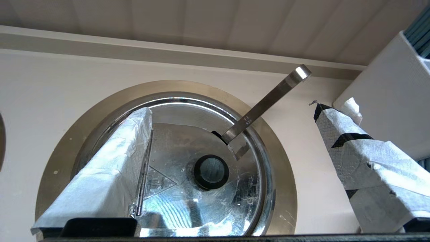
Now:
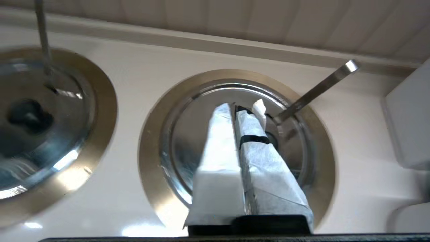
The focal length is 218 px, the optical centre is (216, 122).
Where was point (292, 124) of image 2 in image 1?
[244, 140]
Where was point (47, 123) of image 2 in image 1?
out of view
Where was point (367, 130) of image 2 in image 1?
[321, 139]
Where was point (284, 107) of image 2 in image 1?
[233, 122]
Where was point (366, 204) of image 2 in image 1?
[329, 226]
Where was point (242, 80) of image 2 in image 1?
[182, 92]
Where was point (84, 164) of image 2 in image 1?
out of view
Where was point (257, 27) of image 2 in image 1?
[195, 31]
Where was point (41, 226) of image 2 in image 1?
out of view
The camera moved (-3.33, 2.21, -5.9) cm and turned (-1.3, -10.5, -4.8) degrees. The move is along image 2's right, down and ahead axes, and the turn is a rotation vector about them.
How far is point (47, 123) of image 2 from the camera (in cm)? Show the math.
In image 1: out of view, so can't triangulate
Estimated depth ≈ 30.5 cm
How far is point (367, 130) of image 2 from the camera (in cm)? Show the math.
In image 1: (321, 139)
Lens distortion: small
Without the rotation = (321, 139) rotated by (1.3, 10.5, 4.8) degrees = (373, 147)
Shift in y = 147 - 130 = 17 px
Pixels from centre = 147 - 122 = 25 px
Depth = (focal length * move down - pixels from centre * move ahead) / shift = (218 * 2.21 - 25 * (-5.9)) / 17 = (481.78 - (-147.5)) / 17 = 629.28 / 17 = 37.0 cm
